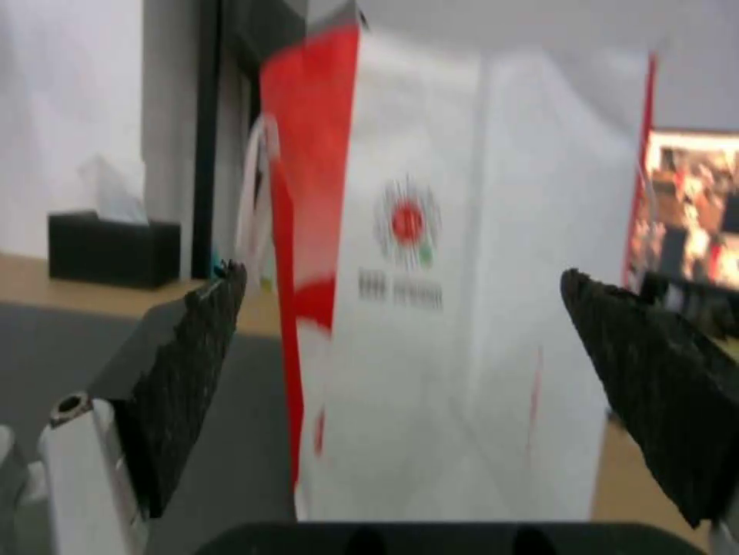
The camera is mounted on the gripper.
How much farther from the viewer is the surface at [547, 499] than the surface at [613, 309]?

15.1 centimeters

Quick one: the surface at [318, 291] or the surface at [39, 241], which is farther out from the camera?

The surface at [39, 241]

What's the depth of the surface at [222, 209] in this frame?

115.6 centimeters

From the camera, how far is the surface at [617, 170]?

24.2 centimeters

